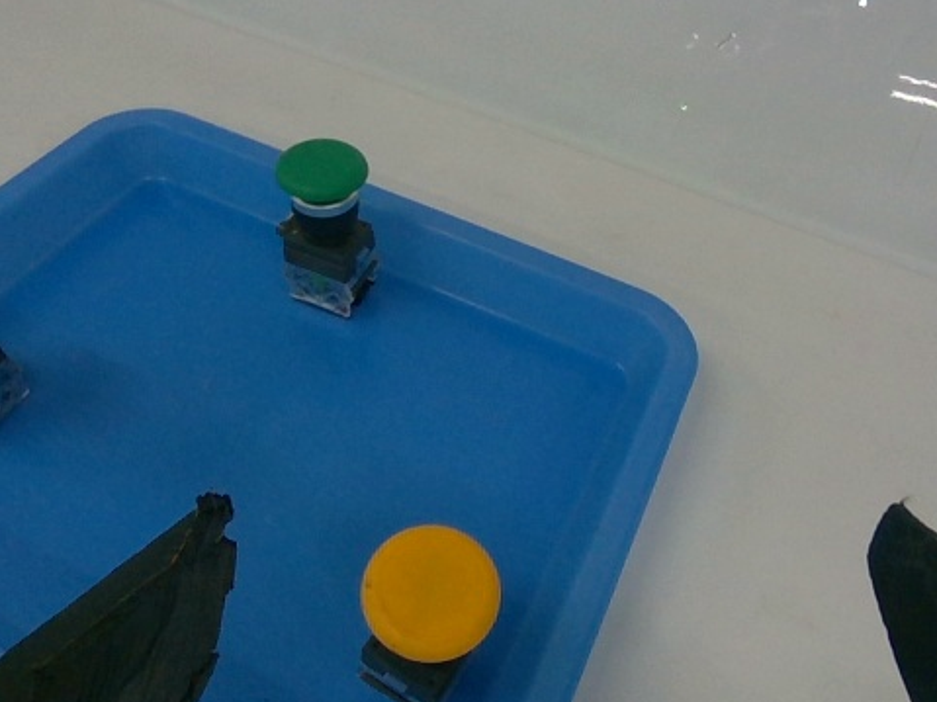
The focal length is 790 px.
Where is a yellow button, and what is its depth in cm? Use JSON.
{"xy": [431, 579], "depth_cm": 21.7}
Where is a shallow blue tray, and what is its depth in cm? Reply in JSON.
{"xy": [499, 394], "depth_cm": 35.1}
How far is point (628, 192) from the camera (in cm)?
45.5
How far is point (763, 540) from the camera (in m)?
0.319
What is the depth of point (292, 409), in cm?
33.6
